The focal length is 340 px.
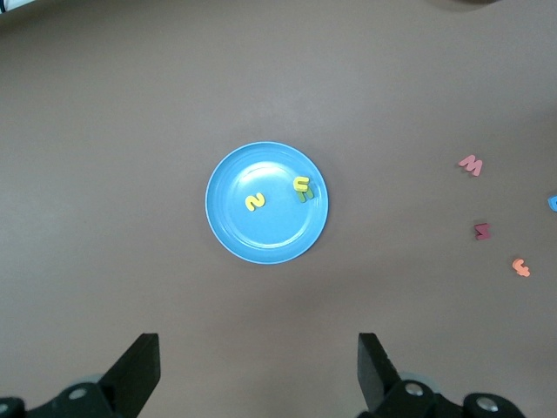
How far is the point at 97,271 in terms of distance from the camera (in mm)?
603

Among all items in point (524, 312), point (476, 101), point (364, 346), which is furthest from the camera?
point (524, 312)

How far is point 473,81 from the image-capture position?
0.520 m

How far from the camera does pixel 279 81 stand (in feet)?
1.771

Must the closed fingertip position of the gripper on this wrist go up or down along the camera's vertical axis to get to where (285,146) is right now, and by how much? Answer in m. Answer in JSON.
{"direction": "up", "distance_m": 0.165}

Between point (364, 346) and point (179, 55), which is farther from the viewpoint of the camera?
point (179, 55)

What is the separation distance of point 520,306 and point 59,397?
0.662 meters

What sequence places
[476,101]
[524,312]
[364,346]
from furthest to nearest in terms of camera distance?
1. [524,312]
2. [476,101]
3. [364,346]

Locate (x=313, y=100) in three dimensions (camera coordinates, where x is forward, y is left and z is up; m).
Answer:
(0.540, -0.052, 0.180)

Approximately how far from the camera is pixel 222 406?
0.621 m

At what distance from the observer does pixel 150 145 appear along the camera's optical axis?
56.7 centimetres

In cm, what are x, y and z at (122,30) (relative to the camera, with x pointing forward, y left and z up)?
(54.7, 26.0, 29.9)

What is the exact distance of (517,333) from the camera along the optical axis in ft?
1.856

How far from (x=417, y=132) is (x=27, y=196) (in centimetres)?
67.8

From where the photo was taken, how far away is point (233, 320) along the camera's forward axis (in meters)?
0.597

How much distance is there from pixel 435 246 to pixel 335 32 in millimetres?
380

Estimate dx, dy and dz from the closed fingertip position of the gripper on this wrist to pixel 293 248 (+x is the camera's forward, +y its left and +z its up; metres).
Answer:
(0.391, -0.031, 0.003)

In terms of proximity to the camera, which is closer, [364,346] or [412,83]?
[364,346]

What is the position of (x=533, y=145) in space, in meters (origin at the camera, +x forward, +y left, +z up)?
(0.526, -0.398, 0.105)

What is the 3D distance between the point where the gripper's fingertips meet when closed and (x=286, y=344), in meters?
0.465

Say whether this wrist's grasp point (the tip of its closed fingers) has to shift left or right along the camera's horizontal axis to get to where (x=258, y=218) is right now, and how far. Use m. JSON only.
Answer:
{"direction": "left", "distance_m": 0.028}

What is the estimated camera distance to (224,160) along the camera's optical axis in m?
0.536

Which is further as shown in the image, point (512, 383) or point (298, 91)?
point (512, 383)

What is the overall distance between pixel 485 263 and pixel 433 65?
0.330m

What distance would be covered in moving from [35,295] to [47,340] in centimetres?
8.8

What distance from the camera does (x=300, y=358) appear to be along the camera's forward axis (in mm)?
598

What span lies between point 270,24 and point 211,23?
3.75 inches
